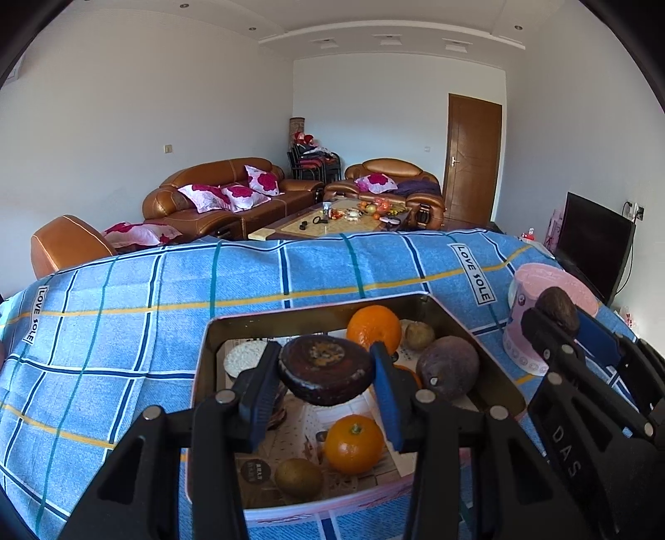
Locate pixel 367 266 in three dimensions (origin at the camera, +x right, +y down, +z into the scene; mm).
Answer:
(47, -20, 281)

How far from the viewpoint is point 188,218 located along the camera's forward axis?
5.665 ft

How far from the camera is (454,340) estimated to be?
0.543ft

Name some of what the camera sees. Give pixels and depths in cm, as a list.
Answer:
- white-topped jar (245, 357): 13.8 cm
- large dark fruit (448, 368): 15.0 cm
- tin (503, 384): 13.4 cm

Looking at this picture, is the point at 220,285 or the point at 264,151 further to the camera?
the point at 264,151

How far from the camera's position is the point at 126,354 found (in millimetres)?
193

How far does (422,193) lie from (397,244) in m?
3.008

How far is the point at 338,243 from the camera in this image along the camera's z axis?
300mm

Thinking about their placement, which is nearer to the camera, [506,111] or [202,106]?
[202,106]

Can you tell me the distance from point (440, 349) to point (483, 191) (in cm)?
427.9

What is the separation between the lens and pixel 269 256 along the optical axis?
282 millimetres

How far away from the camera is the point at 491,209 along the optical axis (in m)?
3.375

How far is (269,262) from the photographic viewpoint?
0.889ft

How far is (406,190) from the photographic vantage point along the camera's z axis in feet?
9.898

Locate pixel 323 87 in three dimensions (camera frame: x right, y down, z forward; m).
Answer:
(-0.019, -3.309, 3.339)

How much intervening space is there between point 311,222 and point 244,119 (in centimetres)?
237.9

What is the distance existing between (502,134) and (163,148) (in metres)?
4.594

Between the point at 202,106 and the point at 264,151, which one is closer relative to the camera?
the point at 202,106
